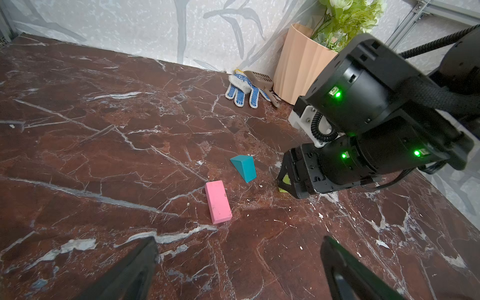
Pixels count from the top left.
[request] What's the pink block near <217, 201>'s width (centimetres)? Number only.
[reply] 3.2
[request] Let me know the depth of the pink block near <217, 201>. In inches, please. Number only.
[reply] 10.5
